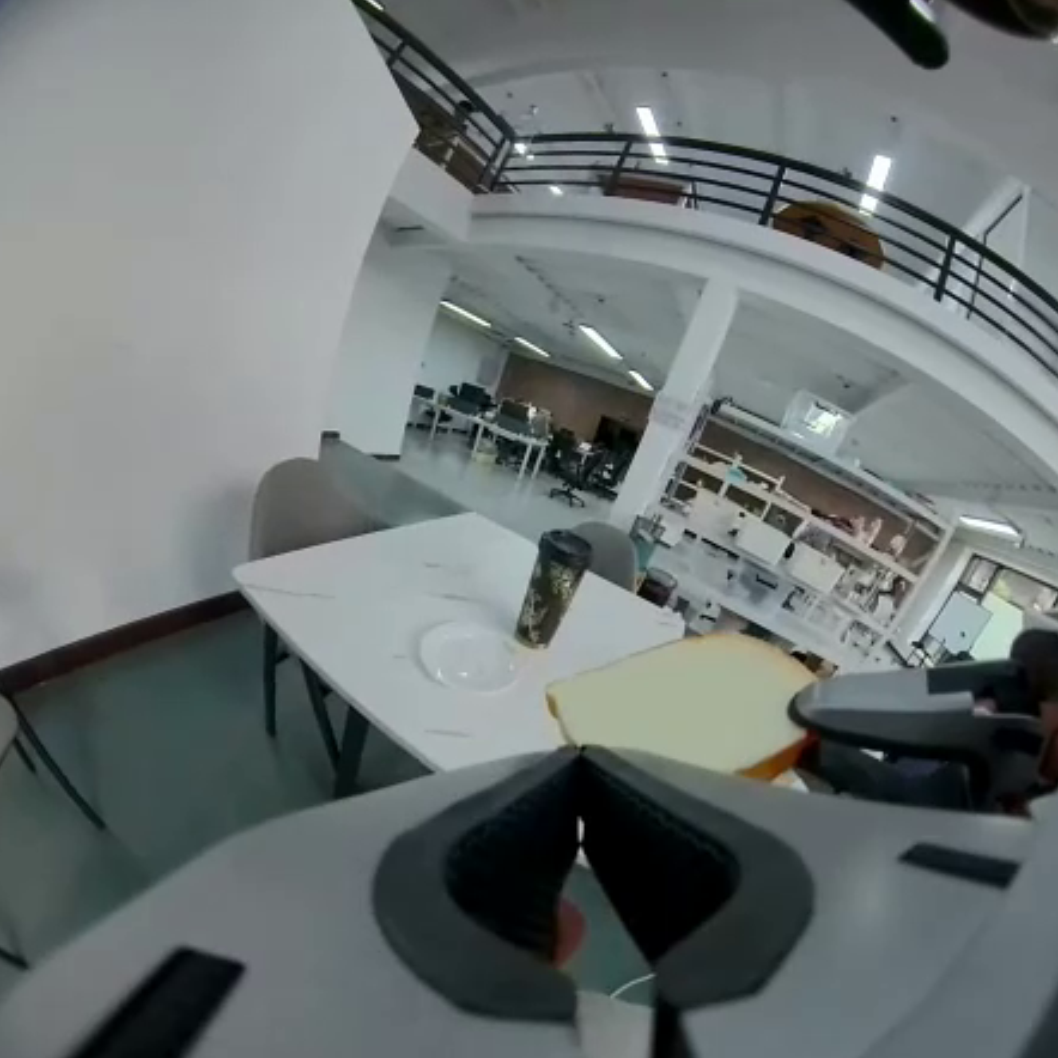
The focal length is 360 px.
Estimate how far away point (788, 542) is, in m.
2.184
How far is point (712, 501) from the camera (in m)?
2.394
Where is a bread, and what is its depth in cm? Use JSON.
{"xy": [707, 702], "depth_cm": 16.2}
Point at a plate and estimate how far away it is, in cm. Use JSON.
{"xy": [472, 659], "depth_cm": 50.4}
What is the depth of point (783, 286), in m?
1.802
